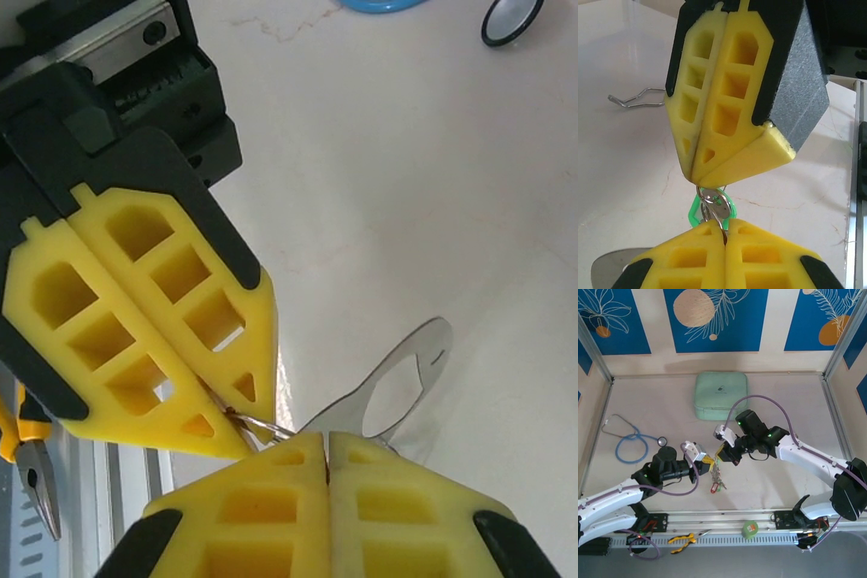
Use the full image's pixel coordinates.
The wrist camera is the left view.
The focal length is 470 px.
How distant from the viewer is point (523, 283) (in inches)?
9.66

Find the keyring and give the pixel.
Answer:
(402, 383)

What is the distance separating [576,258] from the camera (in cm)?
23.9

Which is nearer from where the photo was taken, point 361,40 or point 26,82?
point 26,82

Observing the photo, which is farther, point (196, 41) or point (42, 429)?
point (42, 429)

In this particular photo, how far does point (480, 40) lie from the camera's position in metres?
0.31

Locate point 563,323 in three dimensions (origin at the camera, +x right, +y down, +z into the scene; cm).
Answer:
(14.0, 1.7, 23.1)

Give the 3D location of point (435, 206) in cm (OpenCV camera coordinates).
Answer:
(8.9, -5.0, 28.3)

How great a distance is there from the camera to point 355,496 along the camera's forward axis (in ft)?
0.22

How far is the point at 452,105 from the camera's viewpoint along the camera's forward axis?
30.2 centimetres

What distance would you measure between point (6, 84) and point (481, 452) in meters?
0.23

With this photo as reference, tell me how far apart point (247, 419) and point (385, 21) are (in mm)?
350

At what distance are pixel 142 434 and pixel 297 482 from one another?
0.04 metres

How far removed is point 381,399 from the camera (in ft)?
0.84

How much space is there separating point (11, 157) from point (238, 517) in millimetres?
80

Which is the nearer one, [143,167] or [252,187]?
[143,167]

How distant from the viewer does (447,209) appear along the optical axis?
278 mm

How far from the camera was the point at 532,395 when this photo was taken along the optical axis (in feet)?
0.74
